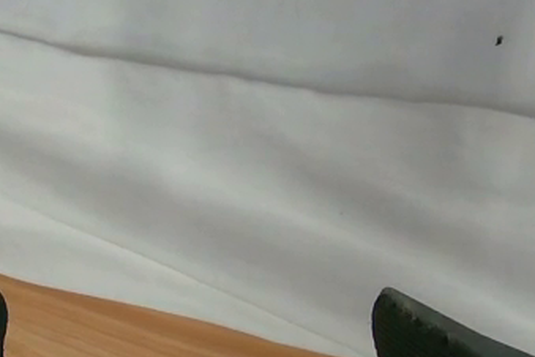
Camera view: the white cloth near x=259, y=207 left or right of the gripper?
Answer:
right
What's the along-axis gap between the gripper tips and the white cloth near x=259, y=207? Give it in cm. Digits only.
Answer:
9.8
